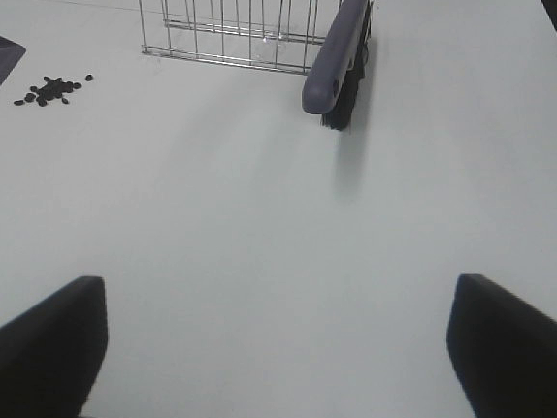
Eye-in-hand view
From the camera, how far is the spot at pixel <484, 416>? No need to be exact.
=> 0.11 m.
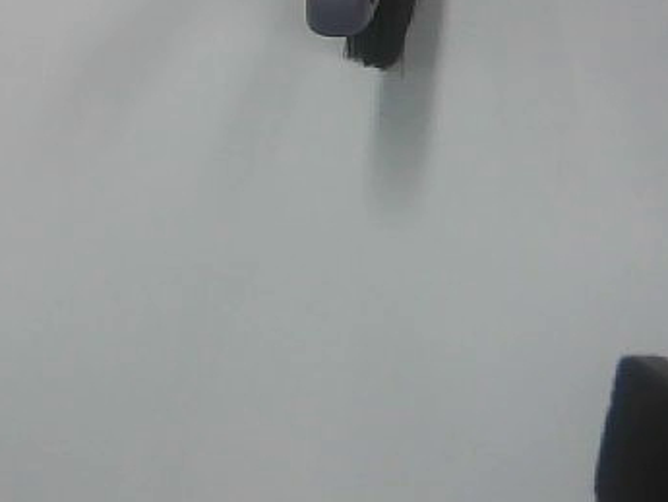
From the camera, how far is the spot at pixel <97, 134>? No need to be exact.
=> 0.50 m.
